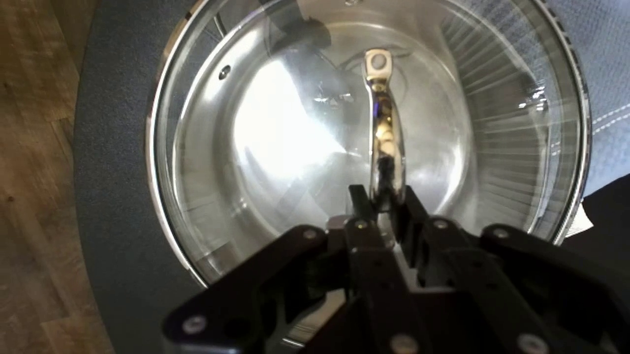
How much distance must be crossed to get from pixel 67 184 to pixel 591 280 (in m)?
1.435

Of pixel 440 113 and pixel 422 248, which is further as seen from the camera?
pixel 440 113

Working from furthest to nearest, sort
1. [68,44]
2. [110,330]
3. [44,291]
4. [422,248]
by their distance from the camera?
1. [44,291]
2. [68,44]
3. [110,330]
4. [422,248]

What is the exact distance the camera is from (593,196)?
0.362m

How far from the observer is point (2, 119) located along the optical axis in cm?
115.2

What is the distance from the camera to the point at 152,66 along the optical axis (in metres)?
0.346

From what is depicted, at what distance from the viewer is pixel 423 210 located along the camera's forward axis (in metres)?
0.144

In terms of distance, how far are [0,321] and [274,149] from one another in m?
1.602

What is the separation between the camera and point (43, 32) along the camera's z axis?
108.5cm

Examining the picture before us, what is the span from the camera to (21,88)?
112.7 cm

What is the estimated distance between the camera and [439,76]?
1.031 feet

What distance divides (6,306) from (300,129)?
157.3cm

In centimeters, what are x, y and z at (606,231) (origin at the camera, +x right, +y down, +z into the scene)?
(29.7, 5.5, 37.1)

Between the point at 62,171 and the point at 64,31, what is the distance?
444 mm

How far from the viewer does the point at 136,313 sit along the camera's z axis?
41.2 centimetres

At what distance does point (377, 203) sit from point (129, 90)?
30.3cm

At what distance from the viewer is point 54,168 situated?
3.923 ft

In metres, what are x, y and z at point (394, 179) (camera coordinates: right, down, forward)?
(0.033, 0.001, 0.152)

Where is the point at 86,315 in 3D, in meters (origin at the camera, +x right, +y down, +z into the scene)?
(-0.850, 0.509, 1.334)

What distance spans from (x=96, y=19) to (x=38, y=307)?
142.4 centimetres

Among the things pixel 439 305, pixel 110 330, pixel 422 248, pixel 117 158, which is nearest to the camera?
pixel 439 305

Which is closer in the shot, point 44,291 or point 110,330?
point 110,330

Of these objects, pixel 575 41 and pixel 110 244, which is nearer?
pixel 575 41
